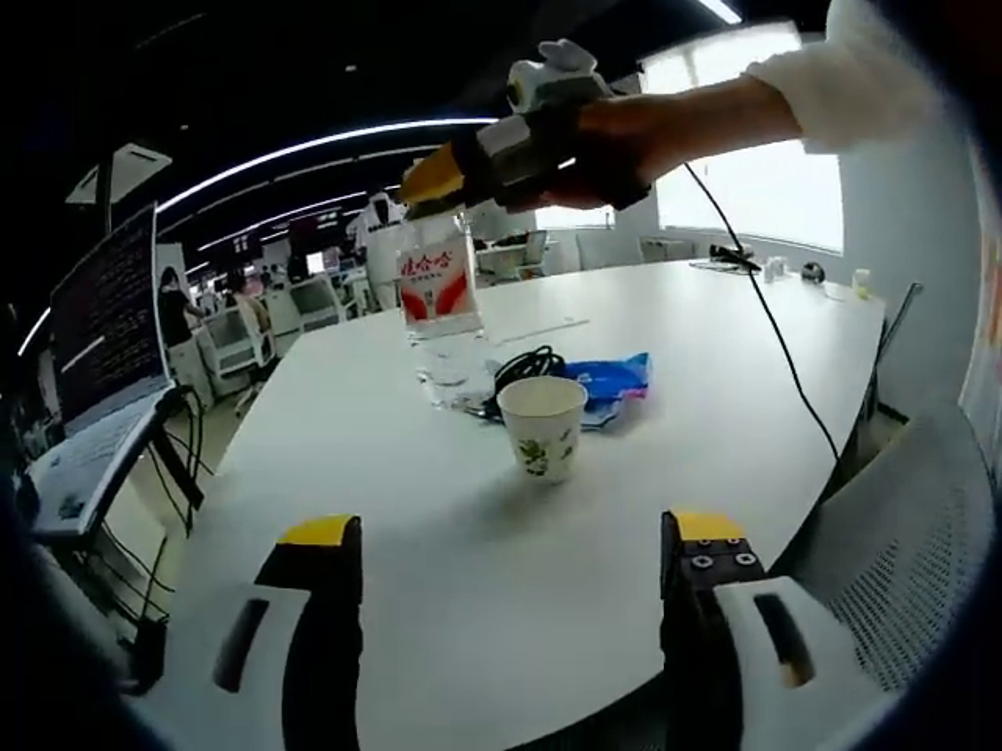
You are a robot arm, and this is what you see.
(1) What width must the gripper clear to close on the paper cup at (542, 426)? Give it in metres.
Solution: I'd say 0.062 metres.
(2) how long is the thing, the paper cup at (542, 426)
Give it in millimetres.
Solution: around 88 millimetres
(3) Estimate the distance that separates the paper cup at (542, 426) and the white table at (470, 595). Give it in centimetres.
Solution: The distance is about 13.8 centimetres.
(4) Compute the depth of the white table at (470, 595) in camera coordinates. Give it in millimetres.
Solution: The white table at (470, 595) sits about 190 millimetres away.
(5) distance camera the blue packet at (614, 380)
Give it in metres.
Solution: The camera is 0.386 metres from the blue packet at (614, 380).
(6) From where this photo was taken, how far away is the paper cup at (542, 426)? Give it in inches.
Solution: Approximately 9.8 inches.
